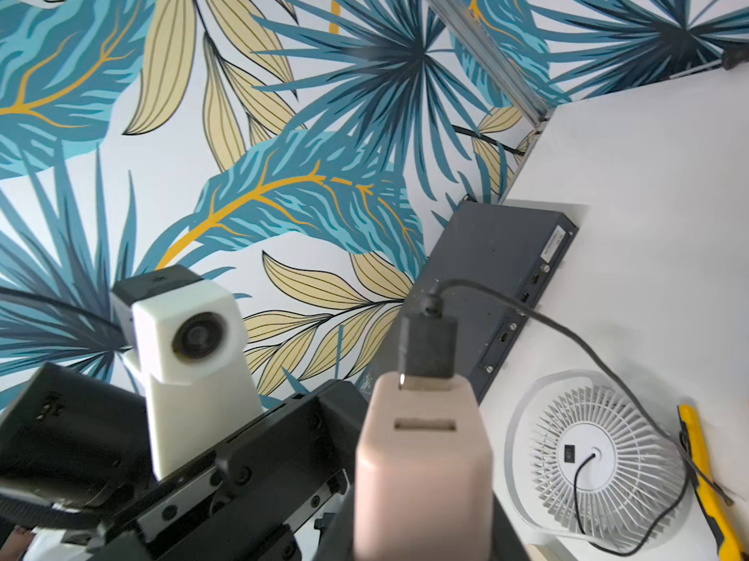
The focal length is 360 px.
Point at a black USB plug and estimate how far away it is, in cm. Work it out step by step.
Position in the image: (428, 346)
Endpoints: (400, 334), (456, 337)
Apparent size = sqrt((456 - 400)^2 + (337 - 334)^2) = 56 px
Actual size: about 1.4 cm
Distance = focal length * actual size / apparent size = 360 * 1.4 / 56 = 9.0 cm
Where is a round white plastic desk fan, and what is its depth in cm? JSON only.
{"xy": [587, 457], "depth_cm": 32.6}
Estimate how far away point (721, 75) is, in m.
0.462
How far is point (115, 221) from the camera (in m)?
0.531
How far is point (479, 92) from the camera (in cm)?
73.0
